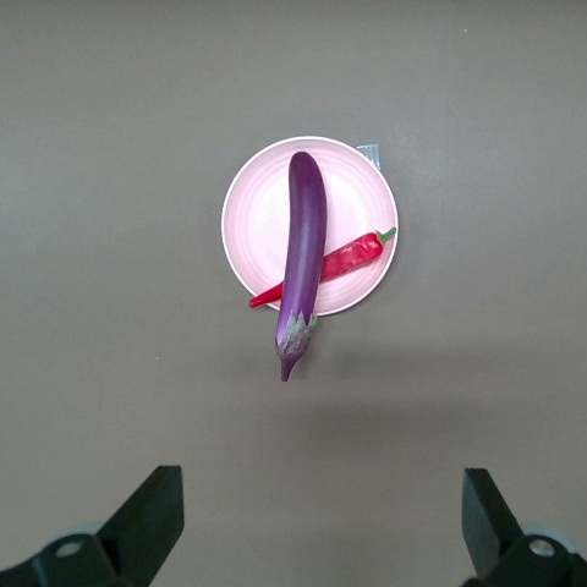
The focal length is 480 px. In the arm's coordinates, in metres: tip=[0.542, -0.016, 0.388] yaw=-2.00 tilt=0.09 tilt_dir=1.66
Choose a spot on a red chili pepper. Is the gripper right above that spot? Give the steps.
Red chili pepper: at (363, 250)
Where the gripper would land: (371, 307)
Offset right in the image ~ -0.006 m
Offset up in the image ~ 0.069 m
Image right, in the arm's axes = (cos(yaw), sin(yaw)) = (cos(-2.00), sin(-2.00)) = (-0.416, -0.909)
Image up, in the arm's axes = (-sin(yaw), cos(yaw)) = (0.909, -0.416)
Move = offset right * image right + offset up * image up = -0.006 * (-0.416, -0.909) + 0.069 * (0.909, -0.416) = (0.065, -0.023) m
Target = tip + move = (0.542, -0.016) + (0.065, -0.023) = (0.607, -0.039) m
Distance to move = sqrt(0.065**2 + (-0.023)**2) = 0.069 m
Lined up (within 0.02 m)? 0.069 >= 0.02, so no
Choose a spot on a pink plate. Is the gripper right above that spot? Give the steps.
Pink plate: at (360, 201)
Where the gripper would land: (371, 307)
Offset right in the image ~ -0.011 m
Offset up in the image ~ 0.123 m
Image right, in the arm's axes = (cos(yaw), sin(yaw)) = (cos(-2.00), sin(-2.00)) = (-0.416, -0.909)
Image up, in the arm's axes = (-sin(yaw), cos(yaw)) = (0.909, -0.416)
Move = offset right * image right + offset up * image up = -0.011 * (-0.416, -0.909) + 0.123 * (0.909, -0.416) = (0.116, -0.041) m
Target = tip + move = (0.542, -0.016) + (0.116, -0.041) = (0.658, -0.057) m
Distance to move = sqrt(0.116**2 + (-0.041)**2) = 0.123 m
Lined up (within 0.02 m)? 0.123 >= 0.02, so no
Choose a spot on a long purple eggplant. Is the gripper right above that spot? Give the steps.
Long purple eggplant: at (306, 184)
Where the gripper would land: (371, 307)
Offset right in the image ~ -0.065 m
Offset up in the image ~ 0.140 m
Image right, in the arm's axes = (cos(yaw), sin(yaw)) = (cos(-2.00), sin(-2.00)) = (-0.416, -0.909)
Image up, in the arm's axes = (-sin(yaw), cos(yaw)) = (0.909, -0.416)
Move = offset right * image right + offset up * image up = -0.065 * (-0.416, -0.909) + 0.140 * (0.909, -0.416) = (0.154, 0.001) m
Target = tip + move = (0.542, -0.016) + (0.154, 0.001) = (0.696, -0.015) m
Distance to move = sqrt(0.154**2 + 0.001**2) = 0.154 m
Lined up (within 0.02 m)? 0.154 >= 0.02, so no
